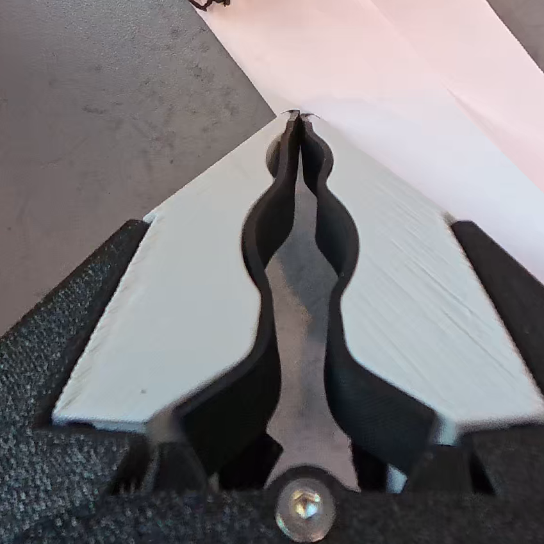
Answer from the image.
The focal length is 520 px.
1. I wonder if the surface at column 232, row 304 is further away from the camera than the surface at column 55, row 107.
nope
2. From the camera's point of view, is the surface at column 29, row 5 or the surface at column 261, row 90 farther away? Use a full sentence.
For the surface at column 261, row 90 versus the surface at column 29, row 5, the deeper object is the surface at column 29, row 5.
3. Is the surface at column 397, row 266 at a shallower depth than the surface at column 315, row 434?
yep
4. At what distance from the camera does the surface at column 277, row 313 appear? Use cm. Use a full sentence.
Looking through the camera, the surface at column 277, row 313 is about 16.9 centimeters away.
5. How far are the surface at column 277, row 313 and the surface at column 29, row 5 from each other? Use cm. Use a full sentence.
The surface at column 277, row 313 and the surface at column 29, row 5 are 13.8 centimeters apart.
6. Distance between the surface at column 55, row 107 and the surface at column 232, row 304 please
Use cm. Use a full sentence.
A straight line from the surface at column 55, row 107 to the surface at column 232, row 304 would be 13.7 centimeters long.
